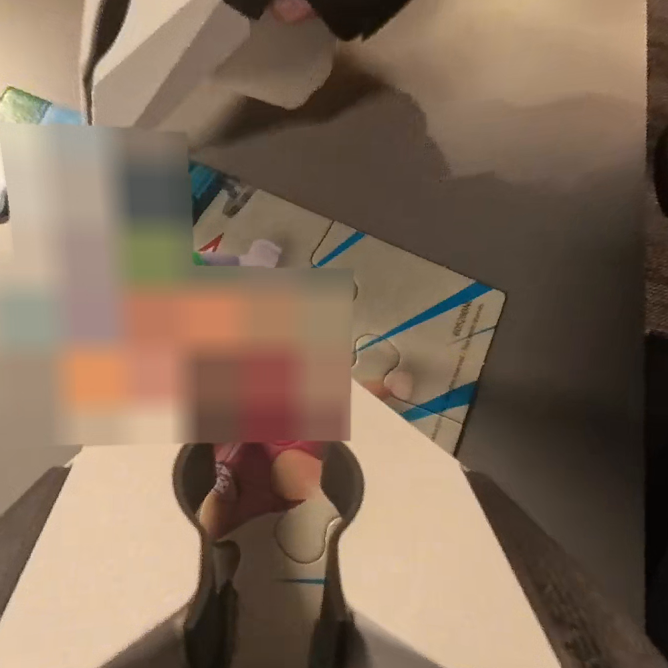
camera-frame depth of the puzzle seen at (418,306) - 175 mm.
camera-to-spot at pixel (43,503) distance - 79 mm.
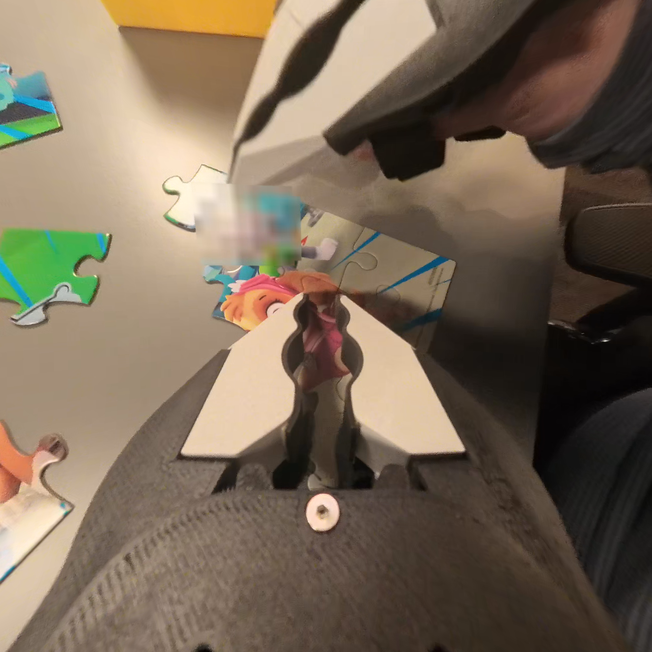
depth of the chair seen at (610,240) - 253 mm.
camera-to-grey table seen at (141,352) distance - 145 mm.
